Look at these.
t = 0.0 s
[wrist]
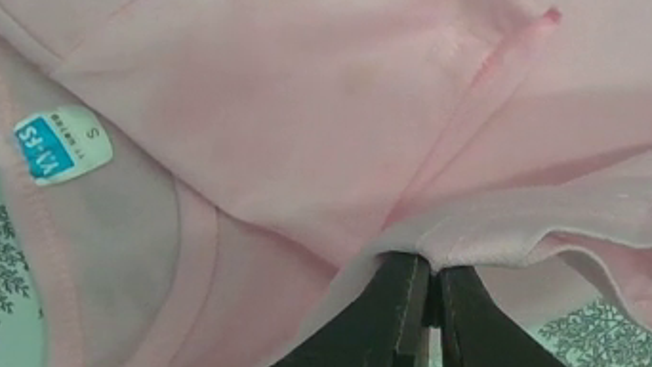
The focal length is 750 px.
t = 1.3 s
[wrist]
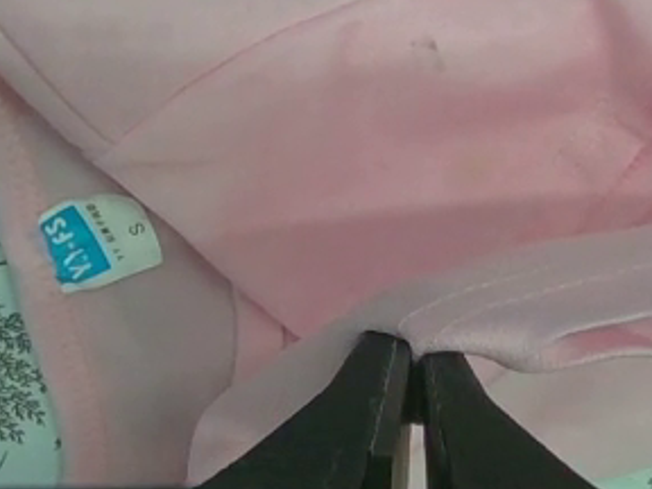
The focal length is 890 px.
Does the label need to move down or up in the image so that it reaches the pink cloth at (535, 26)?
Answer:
up
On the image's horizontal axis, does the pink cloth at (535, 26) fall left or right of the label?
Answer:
right
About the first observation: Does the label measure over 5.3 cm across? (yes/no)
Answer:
No
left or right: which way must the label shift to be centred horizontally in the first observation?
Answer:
right
